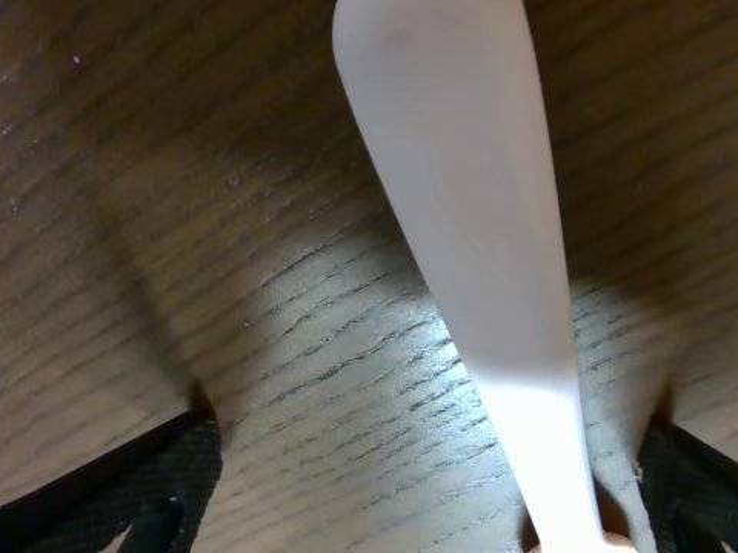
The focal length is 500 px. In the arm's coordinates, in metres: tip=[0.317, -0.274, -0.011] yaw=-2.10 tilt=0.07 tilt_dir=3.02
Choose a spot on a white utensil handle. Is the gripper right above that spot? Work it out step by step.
White utensil handle: pixel (435, 59)
Where the gripper would land: (424, 448)
Gap right in the picture ≈ 0.001 m
Gap up in the picture ≈ 0.070 m
Picture right, in the arm's axes = (cos(yaw), sin(yaw)) = (cos(-2.10), sin(-2.10)) = (-0.505, -0.863)
Picture up, in the arm's axes = (-sin(yaw), cos(yaw)) = (0.863, -0.505)
Move = gap right × picture right + gap up × picture up = 0.001 × (-0.505, -0.863) + 0.070 × (0.863, -0.505) = (0.060, -0.036) m
New position = tip + move = (0.317, -0.274) + (0.060, -0.036) = (0.377, -0.310) m
Distance to move = √(0.060² + (-0.036)²) = 0.070 m
Lined up (within 0.02 m)? 0.070 ≥ 0.02, so no
